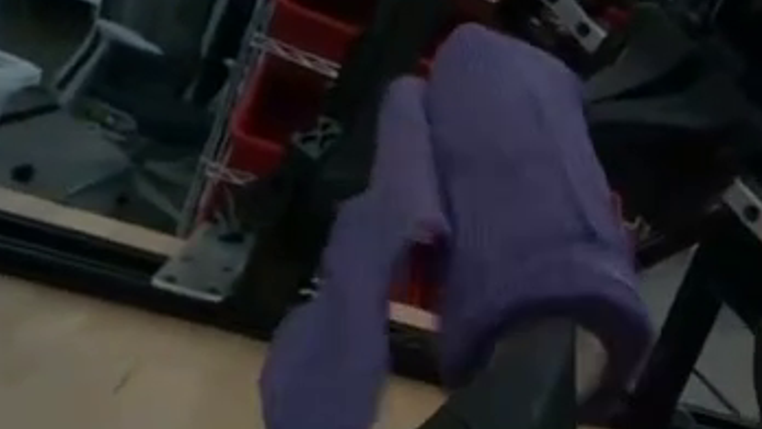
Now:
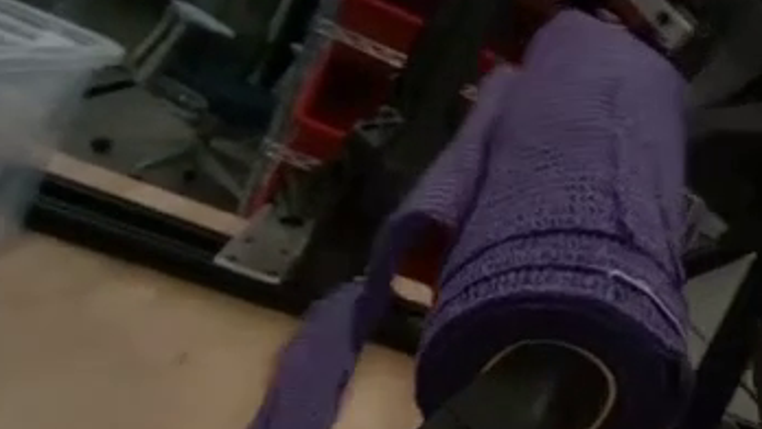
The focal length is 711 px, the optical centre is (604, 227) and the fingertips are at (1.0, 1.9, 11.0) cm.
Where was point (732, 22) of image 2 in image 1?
[641, 31]
